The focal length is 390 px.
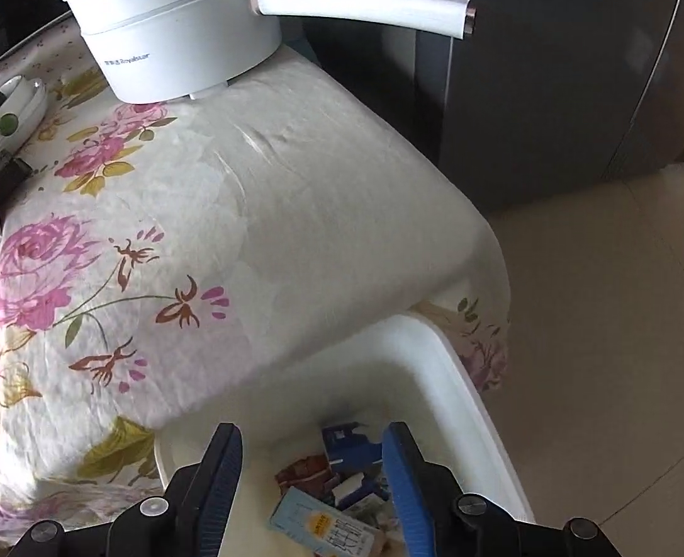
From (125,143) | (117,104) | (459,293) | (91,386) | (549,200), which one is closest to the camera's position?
(91,386)

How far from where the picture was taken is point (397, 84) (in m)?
0.481

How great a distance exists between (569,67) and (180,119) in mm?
461

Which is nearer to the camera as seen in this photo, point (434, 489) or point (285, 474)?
point (434, 489)

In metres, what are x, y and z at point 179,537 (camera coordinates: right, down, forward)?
(-0.033, 0.053, 0.062)

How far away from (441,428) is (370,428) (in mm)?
144

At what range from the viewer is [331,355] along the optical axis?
0.300 meters

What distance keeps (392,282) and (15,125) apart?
0.482 m

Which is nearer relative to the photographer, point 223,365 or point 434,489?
point 434,489

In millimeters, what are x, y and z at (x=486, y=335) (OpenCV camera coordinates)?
(133, 49, 337)

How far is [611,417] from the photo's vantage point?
455 mm

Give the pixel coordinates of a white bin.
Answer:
(456, 373)

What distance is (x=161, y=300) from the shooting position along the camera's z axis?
236 millimetres

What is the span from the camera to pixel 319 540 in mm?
322

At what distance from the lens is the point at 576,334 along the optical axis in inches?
20.49

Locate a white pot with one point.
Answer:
[179, 17]

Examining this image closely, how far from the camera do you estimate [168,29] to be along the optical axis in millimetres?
283

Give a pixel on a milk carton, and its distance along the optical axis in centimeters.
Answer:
(327,534), 32.7 centimeters

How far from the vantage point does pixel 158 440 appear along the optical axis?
0.233 metres

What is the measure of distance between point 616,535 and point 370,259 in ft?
1.823
